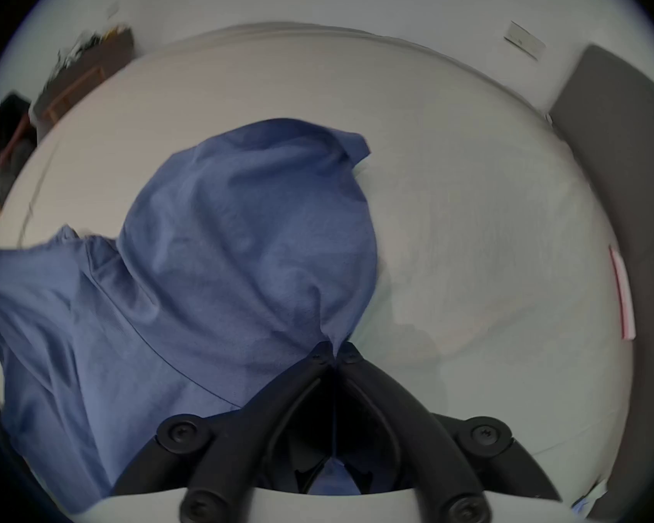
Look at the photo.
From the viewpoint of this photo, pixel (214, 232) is 5.7 inches away.
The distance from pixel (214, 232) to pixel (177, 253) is 1.4 inches.
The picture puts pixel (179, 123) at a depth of 8.0 inches.
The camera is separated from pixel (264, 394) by 2.7 inches.
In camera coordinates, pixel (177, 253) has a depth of 5.6 inches.
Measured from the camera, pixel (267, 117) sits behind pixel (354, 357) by 4.5 inches.
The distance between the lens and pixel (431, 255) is 5.9 inches.
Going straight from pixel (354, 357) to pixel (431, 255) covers 3.9 inches.
